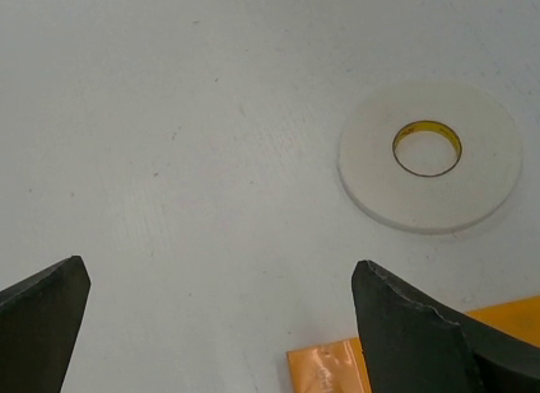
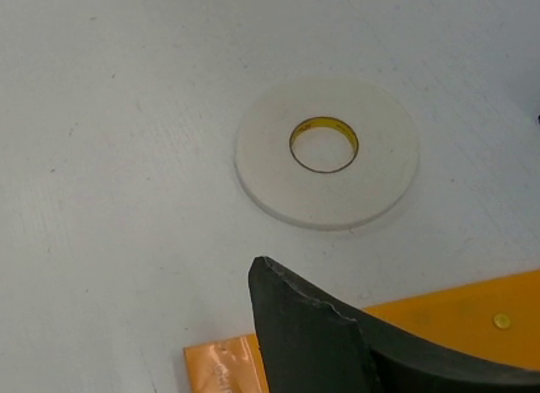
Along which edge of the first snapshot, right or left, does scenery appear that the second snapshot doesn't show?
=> left
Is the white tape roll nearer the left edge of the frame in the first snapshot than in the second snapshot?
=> no
